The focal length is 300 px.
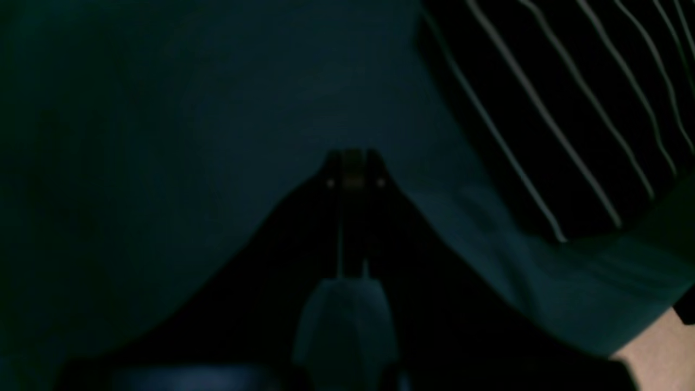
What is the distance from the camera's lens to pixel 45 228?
0.556 feet

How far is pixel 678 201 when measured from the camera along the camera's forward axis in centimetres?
19.1

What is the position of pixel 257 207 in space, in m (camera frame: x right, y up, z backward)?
(-0.057, -0.005, -0.176)

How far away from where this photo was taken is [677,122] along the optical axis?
0.194 m

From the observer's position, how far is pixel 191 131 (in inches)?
6.97

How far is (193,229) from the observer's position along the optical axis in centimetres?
17.4

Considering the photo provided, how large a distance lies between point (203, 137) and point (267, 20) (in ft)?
0.273

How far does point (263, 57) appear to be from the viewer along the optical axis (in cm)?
18.2

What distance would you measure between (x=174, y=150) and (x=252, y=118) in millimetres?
50

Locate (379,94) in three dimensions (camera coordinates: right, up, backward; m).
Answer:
(0.016, 0.065, -0.184)

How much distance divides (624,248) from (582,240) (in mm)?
29

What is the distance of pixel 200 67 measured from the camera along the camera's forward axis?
180mm

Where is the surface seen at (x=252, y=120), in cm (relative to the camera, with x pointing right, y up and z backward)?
(-6.1, 4.8, -17.9)

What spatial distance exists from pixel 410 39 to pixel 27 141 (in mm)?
241

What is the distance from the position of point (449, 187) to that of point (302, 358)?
0.135 metres

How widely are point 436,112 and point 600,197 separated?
11.9 cm

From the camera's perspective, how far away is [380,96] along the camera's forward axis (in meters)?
0.184

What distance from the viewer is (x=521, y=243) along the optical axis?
0.184m
